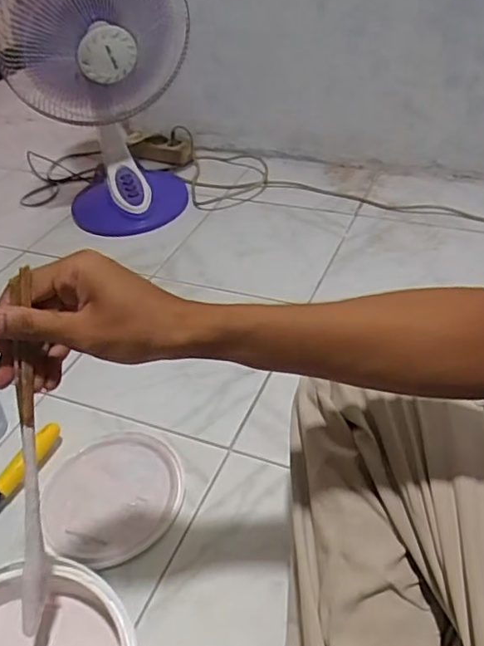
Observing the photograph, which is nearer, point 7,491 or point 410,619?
point 410,619

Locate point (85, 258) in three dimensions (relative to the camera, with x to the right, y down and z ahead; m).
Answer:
(-0.105, -0.044, 0.392)

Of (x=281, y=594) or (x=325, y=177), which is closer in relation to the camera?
(x=281, y=594)

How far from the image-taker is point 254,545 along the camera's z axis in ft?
2.141

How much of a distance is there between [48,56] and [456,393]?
91.3cm

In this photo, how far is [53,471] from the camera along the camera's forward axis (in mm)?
758

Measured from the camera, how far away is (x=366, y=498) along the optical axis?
50.7 centimetres

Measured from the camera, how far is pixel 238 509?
69.5cm

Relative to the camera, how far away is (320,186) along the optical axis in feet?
4.183

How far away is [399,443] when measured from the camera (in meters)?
0.492

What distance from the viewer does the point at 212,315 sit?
0.401 metres

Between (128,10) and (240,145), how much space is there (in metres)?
0.451

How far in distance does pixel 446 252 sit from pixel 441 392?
2.252ft

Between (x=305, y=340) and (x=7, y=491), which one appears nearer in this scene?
(x=305, y=340)

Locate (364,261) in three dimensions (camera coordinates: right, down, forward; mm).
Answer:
(219, -110, 1023)

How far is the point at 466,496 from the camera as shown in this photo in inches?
18.59

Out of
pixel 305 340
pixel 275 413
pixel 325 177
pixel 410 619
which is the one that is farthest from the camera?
pixel 325 177

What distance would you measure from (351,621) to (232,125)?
3.918 feet

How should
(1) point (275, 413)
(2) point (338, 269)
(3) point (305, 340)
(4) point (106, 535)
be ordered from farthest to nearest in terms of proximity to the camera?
(2) point (338, 269), (1) point (275, 413), (4) point (106, 535), (3) point (305, 340)

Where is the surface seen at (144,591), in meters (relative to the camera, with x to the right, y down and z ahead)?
(-0.102, 0.283, 0.637)

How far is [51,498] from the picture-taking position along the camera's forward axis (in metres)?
0.727

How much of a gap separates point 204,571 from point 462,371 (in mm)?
387

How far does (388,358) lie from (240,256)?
0.723m
